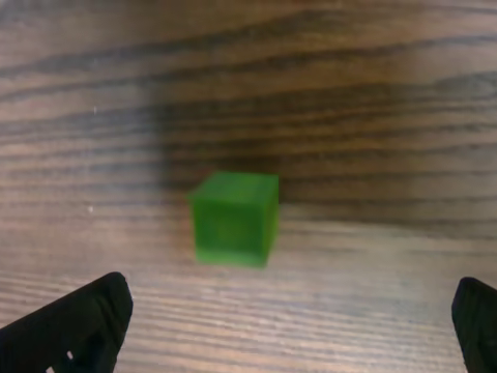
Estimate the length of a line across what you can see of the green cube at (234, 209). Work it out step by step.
Actual size ≈ 3.6 cm
Opposite edges: (234, 172), (234, 264)
Size in pixels = 264 - 172 = 92 px
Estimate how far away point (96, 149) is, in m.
0.138
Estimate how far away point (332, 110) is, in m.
0.121
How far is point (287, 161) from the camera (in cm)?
13.0
